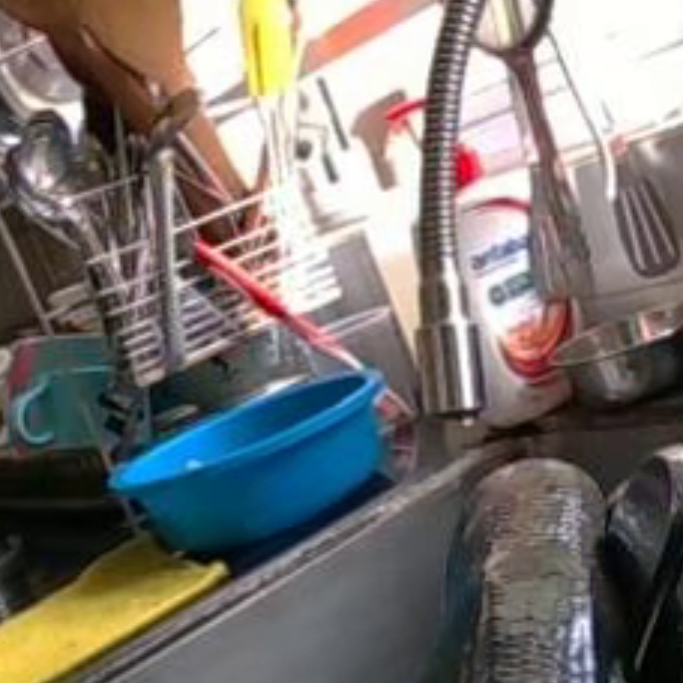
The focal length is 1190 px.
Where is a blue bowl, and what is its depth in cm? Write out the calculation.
Location: (262, 468)
Edges: (145, 515), (376, 423)
Span in pixels = sqrt((376 - 145)^2 + (515 - 423)^2) = 249 px
Actual span: about 13.6 cm
Distance from the camera = focal length * actual span / span in pixels = 1190 * 13.6 / 249 = 65.0 cm
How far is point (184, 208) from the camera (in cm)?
77.4
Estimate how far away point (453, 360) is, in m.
0.441
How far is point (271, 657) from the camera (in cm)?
59.6
